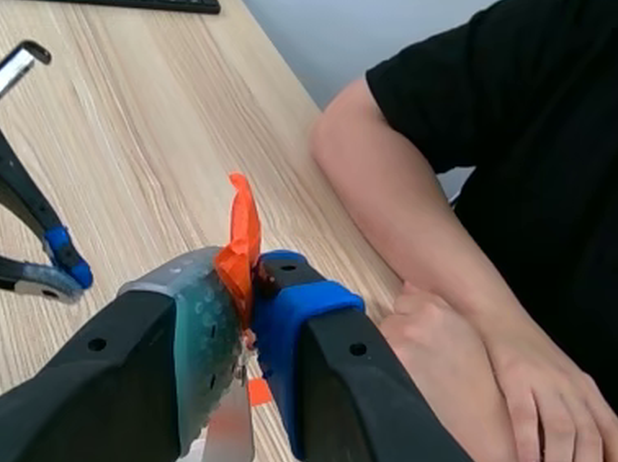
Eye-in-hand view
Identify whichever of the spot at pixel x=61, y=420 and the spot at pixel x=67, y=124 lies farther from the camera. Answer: The spot at pixel x=67, y=124
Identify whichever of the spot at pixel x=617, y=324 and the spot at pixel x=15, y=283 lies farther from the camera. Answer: The spot at pixel x=617, y=324
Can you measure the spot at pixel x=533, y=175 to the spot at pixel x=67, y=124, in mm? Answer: 413 mm
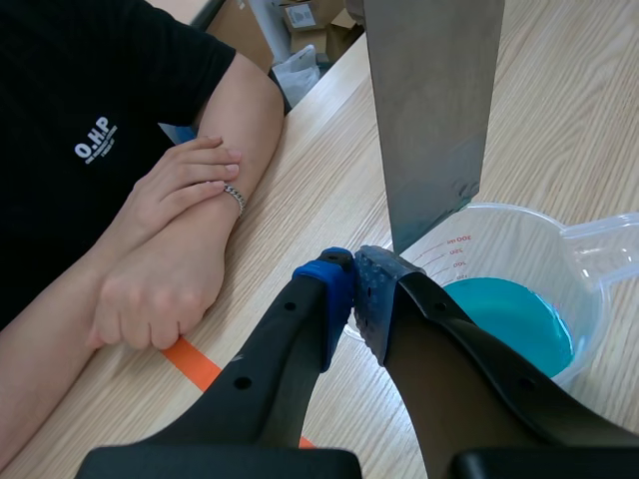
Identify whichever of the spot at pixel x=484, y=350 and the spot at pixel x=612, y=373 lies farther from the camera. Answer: The spot at pixel x=612, y=373
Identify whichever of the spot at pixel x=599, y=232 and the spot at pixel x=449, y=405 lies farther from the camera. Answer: The spot at pixel x=599, y=232
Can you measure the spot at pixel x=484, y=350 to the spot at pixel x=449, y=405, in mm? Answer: 15 mm
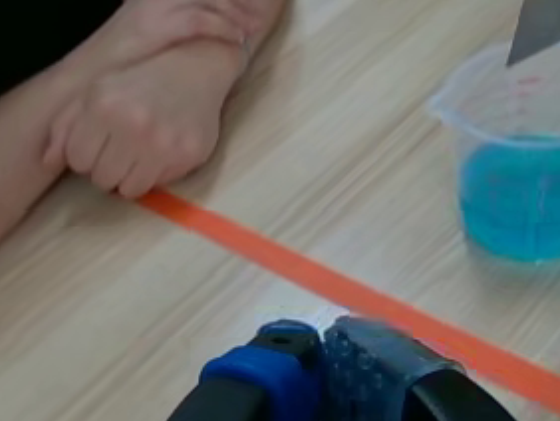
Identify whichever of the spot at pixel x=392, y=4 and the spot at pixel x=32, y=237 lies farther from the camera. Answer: The spot at pixel x=392, y=4
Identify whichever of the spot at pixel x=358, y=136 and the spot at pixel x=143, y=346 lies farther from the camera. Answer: The spot at pixel x=358, y=136
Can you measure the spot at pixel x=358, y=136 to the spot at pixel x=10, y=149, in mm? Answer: 231 mm
